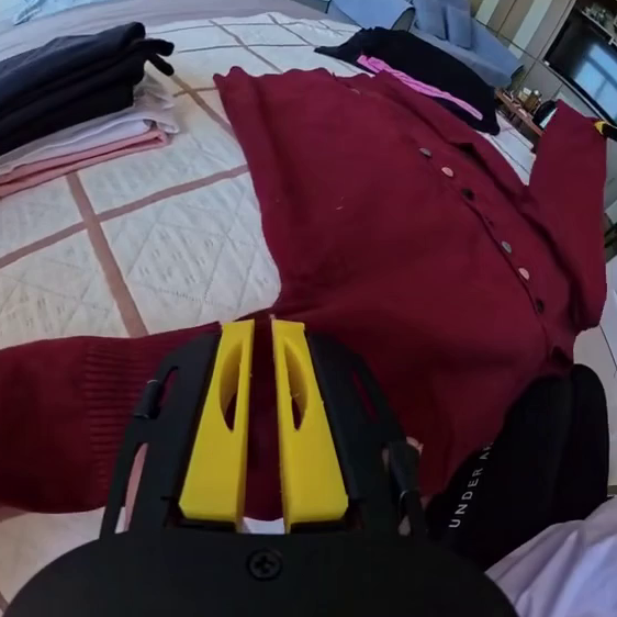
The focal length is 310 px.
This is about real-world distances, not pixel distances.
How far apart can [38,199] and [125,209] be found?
0.094m

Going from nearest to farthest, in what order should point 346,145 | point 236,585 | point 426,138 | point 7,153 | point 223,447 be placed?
point 236,585
point 223,447
point 7,153
point 346,145
point 426,138

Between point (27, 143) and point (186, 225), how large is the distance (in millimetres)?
171

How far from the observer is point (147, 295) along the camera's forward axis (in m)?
0.184

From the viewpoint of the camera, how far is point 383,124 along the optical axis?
1.136 ft

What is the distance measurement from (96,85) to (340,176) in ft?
0.754

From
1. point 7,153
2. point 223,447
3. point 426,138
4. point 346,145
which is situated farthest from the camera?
point 426,138

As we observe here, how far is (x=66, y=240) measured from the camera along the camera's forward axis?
0.185 meters

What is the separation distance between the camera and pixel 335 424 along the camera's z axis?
0.081 metres

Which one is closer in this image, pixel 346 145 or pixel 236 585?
pixel 236 585

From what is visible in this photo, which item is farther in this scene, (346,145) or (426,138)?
(426,138)

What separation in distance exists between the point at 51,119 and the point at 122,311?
7.30 inches

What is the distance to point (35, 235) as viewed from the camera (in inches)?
7.05

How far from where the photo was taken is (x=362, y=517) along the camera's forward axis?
0.059 meters

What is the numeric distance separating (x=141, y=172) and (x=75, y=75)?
108 mm

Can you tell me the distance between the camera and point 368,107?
36.3cm

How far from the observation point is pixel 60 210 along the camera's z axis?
0.196 metres

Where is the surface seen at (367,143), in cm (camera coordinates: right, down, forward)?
(7.0, -18.1, 31.6)

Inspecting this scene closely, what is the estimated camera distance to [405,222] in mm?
267

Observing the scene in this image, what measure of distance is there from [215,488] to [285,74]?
0.509 m

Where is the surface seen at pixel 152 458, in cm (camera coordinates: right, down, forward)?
(-3.7, 3.7, 6.3)

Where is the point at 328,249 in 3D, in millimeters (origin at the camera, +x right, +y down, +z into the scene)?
(16, -44, 234)

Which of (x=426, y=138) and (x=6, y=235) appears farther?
(x=426, y=138)
